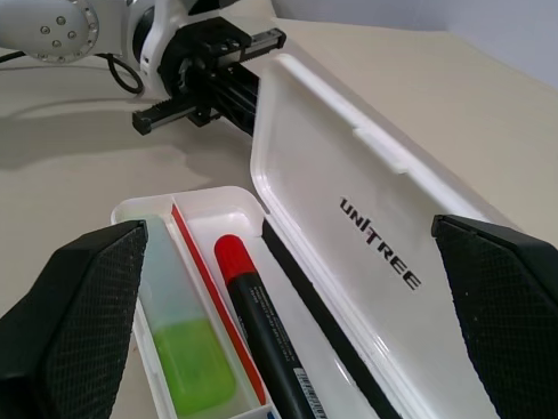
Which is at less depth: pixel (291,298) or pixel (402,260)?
I'd say pixel (402,260).
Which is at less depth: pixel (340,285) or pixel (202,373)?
I'd say pixel (202,373).
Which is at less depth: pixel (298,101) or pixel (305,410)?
I'd say pixel (305,410).
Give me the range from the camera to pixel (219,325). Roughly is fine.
Around 22cm.
